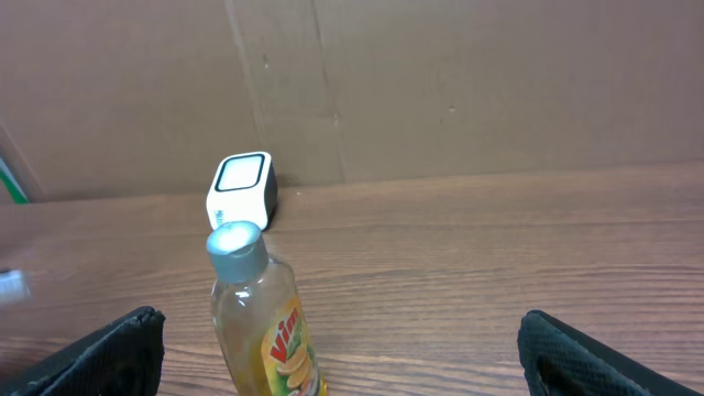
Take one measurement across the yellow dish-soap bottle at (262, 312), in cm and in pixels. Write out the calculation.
Real span ≈ 5.3 cm
Edge pixels: (214, 327), (299, 302)
Span in pixels = √((299 − 214)² + (327 − 302)²) = 89 px
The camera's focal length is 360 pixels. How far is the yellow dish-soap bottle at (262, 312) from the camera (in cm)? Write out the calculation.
Distance from the camera = focal length × real span / span in pixels = 360 × 5.3 / 89 = 21.4 cm
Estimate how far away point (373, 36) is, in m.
0.540
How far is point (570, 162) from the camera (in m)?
0.569
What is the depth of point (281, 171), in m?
0.680
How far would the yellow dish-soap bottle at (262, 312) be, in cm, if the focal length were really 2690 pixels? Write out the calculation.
Distance from the camera = focal length × real span / span in pixels = 2690 × 5.3 / 89 = 160.2 cm
